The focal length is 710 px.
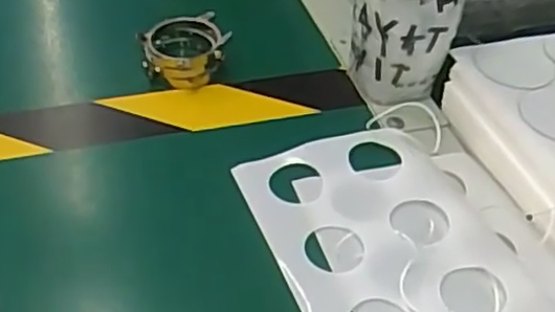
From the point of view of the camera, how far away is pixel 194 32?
1.495 feet

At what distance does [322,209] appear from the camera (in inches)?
14.50

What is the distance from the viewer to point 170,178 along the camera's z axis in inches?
15.30

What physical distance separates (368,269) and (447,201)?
6.5cm

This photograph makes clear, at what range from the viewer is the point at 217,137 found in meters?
0.406

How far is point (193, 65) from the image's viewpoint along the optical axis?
0.424m

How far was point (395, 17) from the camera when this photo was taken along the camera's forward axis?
0.392 meters

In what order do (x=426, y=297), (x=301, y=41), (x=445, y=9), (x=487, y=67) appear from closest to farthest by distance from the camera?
(x=426, y=297) → (x=445, y=9) → (x=487, y=67) → (x=301, y=41)

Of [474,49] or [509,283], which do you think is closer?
[509,283]

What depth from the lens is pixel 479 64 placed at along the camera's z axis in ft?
1.393

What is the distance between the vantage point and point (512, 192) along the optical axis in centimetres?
37.9

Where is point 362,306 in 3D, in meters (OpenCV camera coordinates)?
(0.038, 0.068, 0.327)

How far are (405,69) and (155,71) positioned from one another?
5.82 inches

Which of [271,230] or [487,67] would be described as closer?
[271,230]

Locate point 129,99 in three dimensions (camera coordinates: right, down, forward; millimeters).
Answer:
(-89, -34, 421)

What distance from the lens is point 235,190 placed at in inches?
14.97

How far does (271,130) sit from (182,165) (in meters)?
0.058

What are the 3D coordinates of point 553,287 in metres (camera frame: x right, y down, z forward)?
(0.125, 0.060, 0.335)

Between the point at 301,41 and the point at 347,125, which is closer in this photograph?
the point at 347,125

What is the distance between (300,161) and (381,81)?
0.076 m

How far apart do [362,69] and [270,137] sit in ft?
0.244

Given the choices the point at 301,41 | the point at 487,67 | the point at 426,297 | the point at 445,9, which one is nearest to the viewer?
the point at 426,297

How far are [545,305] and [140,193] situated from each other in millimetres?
209
